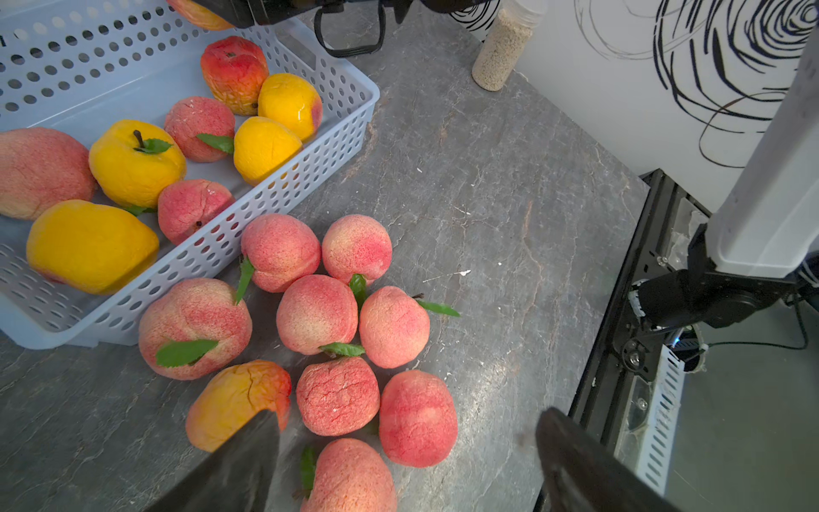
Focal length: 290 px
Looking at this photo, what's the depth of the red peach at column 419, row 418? About 228mm from the camera.
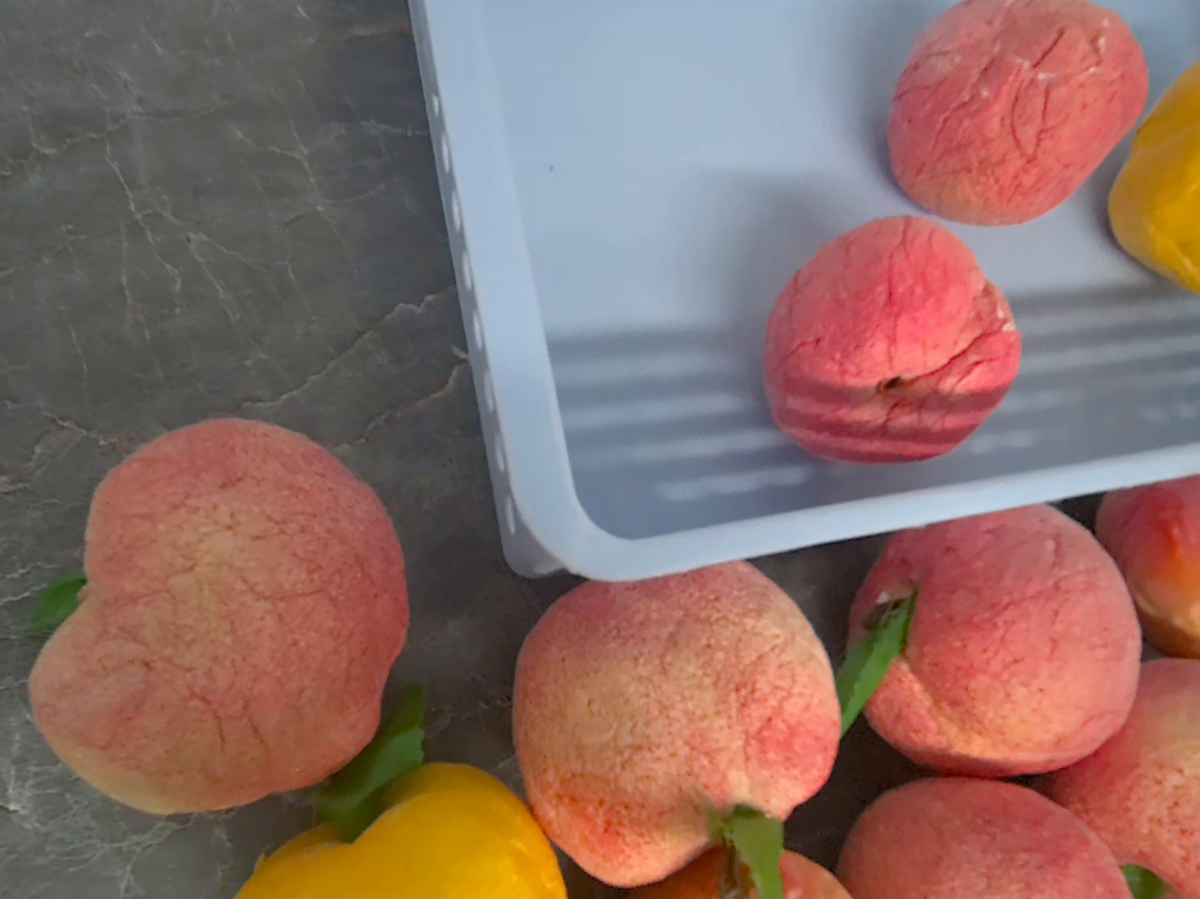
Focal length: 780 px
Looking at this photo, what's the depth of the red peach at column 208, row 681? About 138mm from the camera.
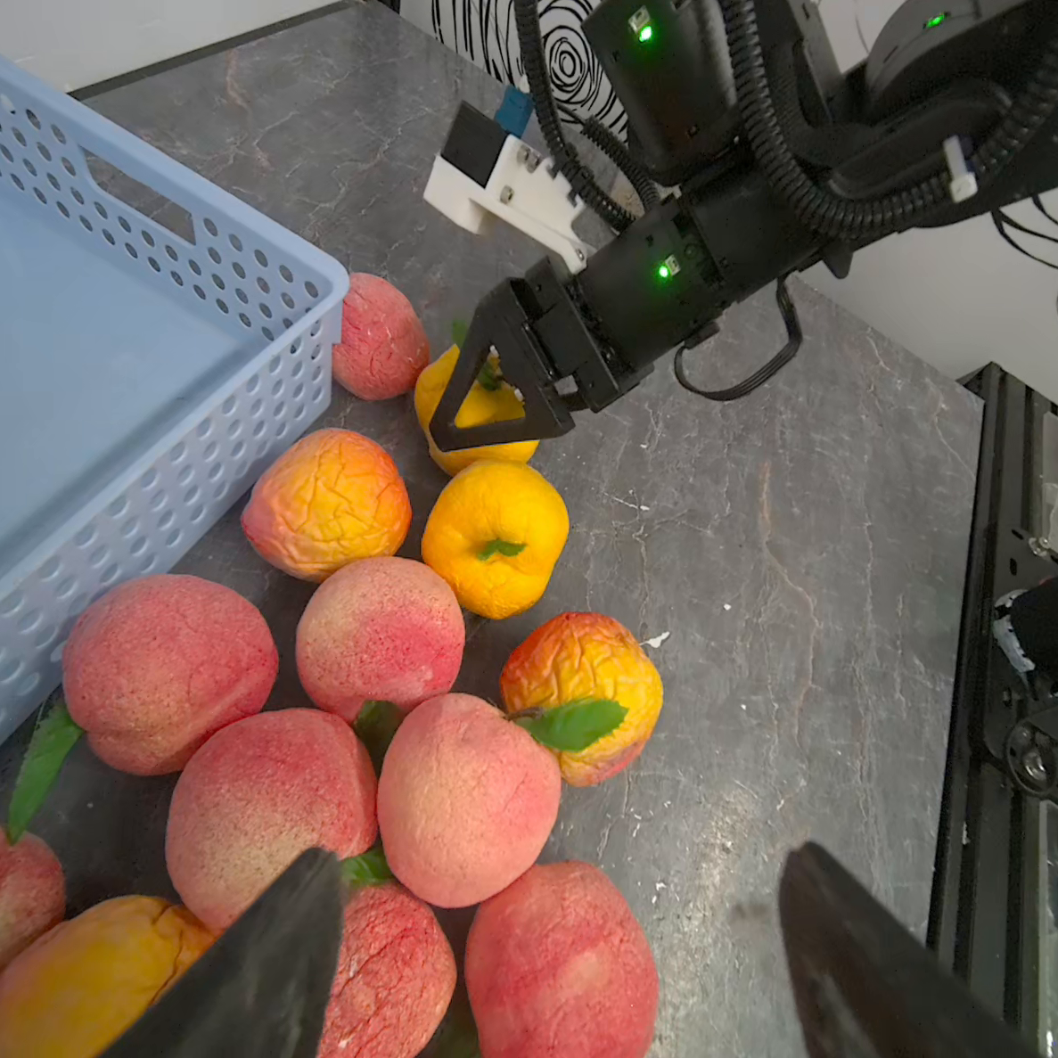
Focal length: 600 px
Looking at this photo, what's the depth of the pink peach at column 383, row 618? About 233mm from the camera.
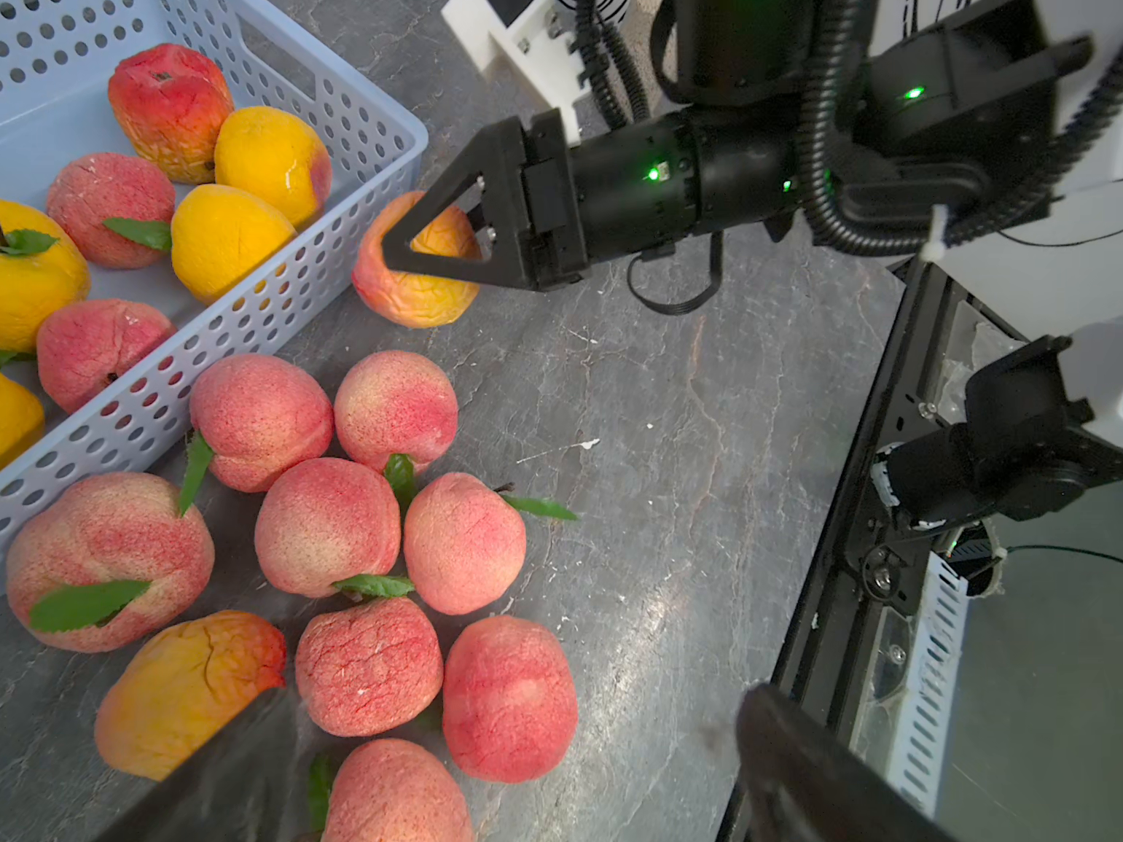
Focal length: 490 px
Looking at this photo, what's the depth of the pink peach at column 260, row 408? About 242mm from the camera.
